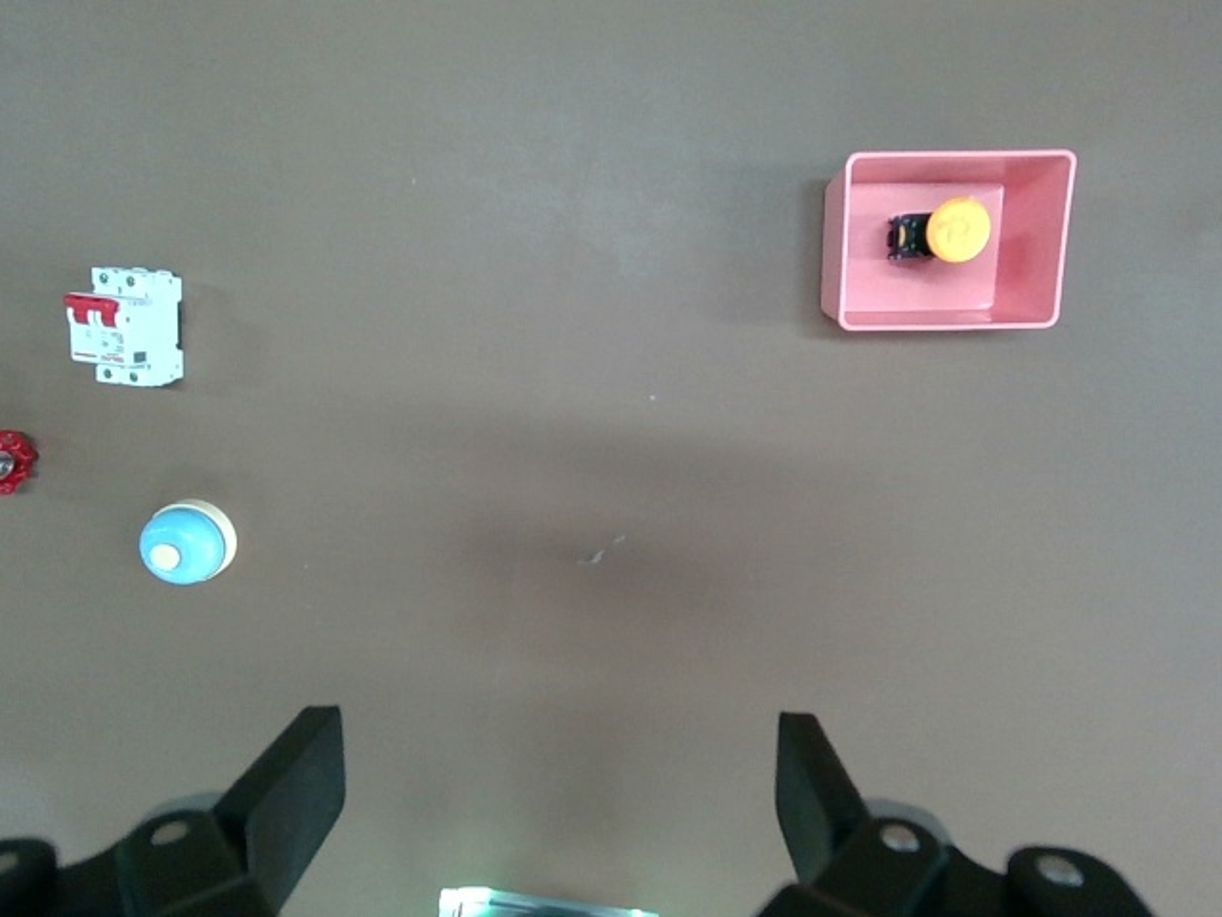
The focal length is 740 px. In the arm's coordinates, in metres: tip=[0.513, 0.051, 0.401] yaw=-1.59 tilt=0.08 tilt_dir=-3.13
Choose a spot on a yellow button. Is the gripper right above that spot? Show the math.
Yellow button: pixel (957, 234)
Where the gripper would land: (594, 435)
Gap right in the picture ~ 0.225 m
Gap up in the picture ~ 0.137 m
Picture right, in the arm's axes = (cos(yaw), sin(yaw)) = (cos(-1.59), sin(-1.59)) = (-0.019, -1.000)
Picture up, in the arm's axes = (-sin(yaw), cos(yaw)) = (1.000, -0.019)
Move = gap right * picture right + gap up * picture up = 0.225 * (-0.019, -1.000) + 0.137 * (1.000, -0.019) = (0.133, -0.228) m
New position = tip + move = (0.513, 0.051) + (0.133, -0.228) = (0.646, -0.177) m
Distance to move = sqrt(0.133**2 + (-0.228)**2) = 0.264 m
Lined up (within 0.02 m)? 0.264 >= 0.02, so no
